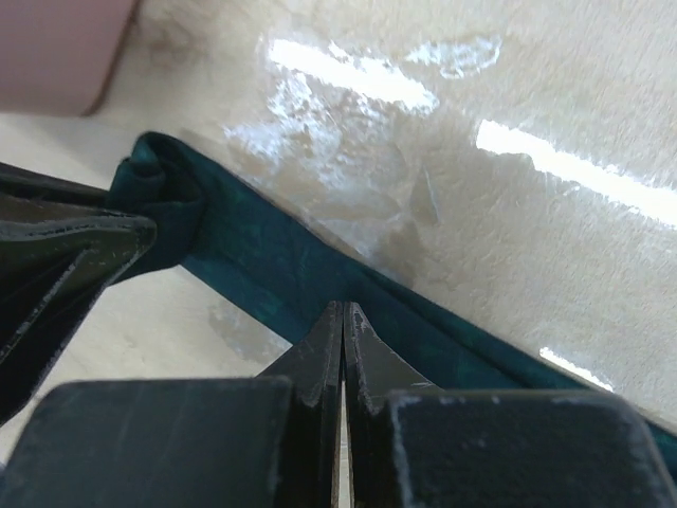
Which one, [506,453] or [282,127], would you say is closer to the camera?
[506,453]

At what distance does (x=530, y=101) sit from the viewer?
145mm

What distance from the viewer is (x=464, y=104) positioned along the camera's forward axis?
0.152m

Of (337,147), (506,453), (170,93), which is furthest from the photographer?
(170,93)

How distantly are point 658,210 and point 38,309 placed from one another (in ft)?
0.636

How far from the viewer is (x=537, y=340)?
0.158 metres

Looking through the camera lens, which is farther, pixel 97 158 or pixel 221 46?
pixel 97 158

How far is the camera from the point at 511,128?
149 mm

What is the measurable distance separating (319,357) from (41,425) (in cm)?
6.4

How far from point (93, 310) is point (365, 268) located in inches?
6.36

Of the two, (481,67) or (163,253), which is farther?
(163,253)

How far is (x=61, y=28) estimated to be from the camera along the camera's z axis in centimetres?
16.2

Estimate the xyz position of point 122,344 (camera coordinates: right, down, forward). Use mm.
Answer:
(-124, 46, 227)

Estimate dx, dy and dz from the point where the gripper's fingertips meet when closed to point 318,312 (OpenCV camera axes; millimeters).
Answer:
(-11, 5, 32)

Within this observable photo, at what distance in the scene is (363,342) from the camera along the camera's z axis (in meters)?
0.102

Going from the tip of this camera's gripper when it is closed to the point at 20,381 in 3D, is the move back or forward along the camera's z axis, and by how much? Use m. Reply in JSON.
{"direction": "back", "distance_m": 0.033}

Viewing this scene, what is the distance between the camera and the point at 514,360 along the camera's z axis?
0.160 metres

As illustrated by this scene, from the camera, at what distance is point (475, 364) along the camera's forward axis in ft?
0.533

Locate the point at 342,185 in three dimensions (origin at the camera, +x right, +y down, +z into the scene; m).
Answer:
(-0.002, -0.031, 0.172)

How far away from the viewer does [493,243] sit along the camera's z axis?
157 mm

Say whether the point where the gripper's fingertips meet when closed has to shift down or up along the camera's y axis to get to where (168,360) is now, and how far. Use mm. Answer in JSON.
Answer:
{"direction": "down", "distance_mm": 35}

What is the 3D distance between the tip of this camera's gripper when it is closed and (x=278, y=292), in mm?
47

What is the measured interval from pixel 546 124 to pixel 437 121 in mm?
38

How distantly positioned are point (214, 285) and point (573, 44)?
0.174m

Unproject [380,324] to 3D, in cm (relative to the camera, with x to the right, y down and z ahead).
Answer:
(1.4, 2.6, 17.2)

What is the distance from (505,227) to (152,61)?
0.566 feet

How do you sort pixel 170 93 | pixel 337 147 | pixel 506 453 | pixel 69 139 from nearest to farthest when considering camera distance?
pixel 506 453, pixel 337 147, pixel 170 93, pixel 69 139
